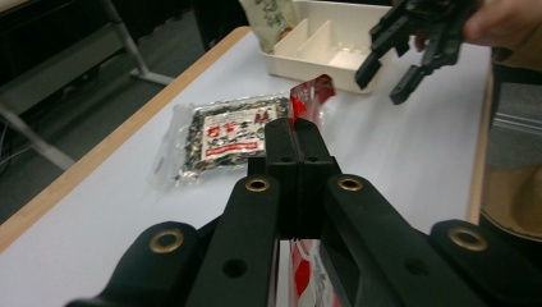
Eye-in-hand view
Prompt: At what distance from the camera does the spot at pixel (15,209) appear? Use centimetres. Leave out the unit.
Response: 130.1

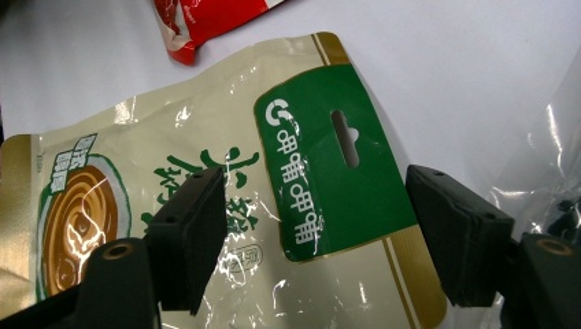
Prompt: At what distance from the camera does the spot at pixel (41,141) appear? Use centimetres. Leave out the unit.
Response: 16.0

